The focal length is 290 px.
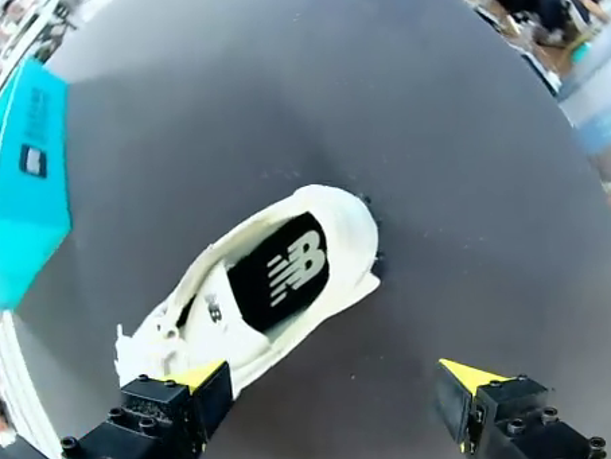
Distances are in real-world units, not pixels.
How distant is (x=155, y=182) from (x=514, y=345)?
0.413 m

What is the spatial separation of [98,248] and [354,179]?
1.020 ft

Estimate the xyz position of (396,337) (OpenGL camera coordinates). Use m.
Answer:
(0.078, -0.093, -0.225)

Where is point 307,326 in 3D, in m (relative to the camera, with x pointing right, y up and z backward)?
(0.001, -0.055, -0.155)

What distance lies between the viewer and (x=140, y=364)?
7.41 inches

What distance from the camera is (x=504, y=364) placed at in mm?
203

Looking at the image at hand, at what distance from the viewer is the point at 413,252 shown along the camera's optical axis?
0.234m

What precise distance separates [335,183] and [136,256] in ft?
0.741

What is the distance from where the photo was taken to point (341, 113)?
10.41 inches

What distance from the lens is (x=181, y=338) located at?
174 mm

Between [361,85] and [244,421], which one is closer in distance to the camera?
[244,421]

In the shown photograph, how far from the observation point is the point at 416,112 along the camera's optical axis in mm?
254

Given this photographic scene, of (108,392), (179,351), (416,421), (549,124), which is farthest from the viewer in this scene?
(108,392)

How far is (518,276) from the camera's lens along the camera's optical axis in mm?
215

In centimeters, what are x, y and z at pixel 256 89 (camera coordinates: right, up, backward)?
(-5.6, 15.4, -28.4)

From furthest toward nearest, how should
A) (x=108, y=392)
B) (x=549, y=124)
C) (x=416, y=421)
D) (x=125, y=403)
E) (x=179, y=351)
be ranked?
(x=108, y=392), (x=549, y=124), (x=416, y=421), (x=179, y=351), (x=125, y=403)

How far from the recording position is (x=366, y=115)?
0.854ft

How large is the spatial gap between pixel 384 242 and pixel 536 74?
1.056ft

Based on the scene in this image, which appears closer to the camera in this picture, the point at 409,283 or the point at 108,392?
the point at 409,283

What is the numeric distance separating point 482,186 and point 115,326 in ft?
1.400

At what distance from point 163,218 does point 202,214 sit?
4.9 centimetres

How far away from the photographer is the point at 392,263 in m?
0.236

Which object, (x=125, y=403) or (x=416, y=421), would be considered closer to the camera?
(x=125, y=403)
